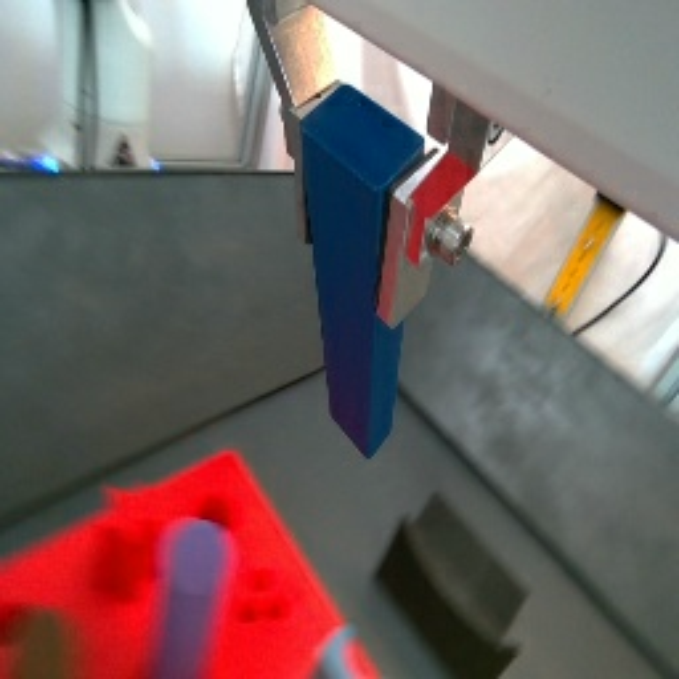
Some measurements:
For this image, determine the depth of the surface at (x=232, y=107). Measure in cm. 105.8 centimeters
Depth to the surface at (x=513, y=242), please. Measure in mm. 709 millimeters
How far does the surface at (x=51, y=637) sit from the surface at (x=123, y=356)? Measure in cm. 26.4 centimeters
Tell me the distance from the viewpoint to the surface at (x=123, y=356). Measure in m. 0.401 meters
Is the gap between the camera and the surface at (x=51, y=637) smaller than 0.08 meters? Nope
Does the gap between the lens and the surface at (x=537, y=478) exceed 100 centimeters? Nope
